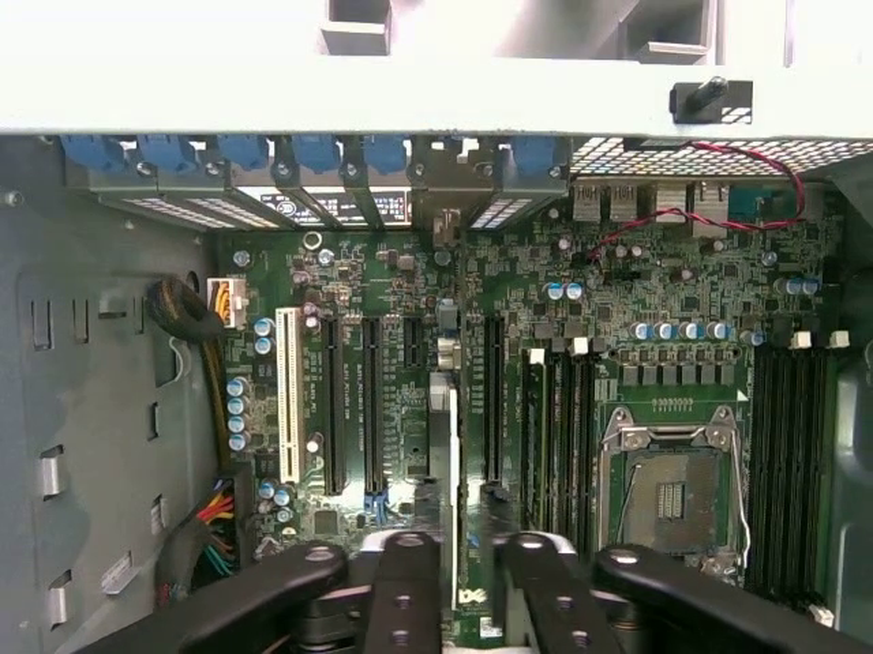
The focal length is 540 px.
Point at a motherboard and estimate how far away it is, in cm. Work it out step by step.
Position in the image: (555, 360)
Opposite edges: (234, 455), (824, 380)
Apparent size = sqrt((824 - 234)^2 + (455 - 380)^2) = 595 px
Physical size ≈ 30.9 cm
Distance from the camera = focal length * physical size / apparent size = 540 * 30.9 / 595 = 28.0 cm
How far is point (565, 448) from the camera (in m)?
0.28
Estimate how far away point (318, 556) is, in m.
0.10
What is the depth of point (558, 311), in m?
0.28
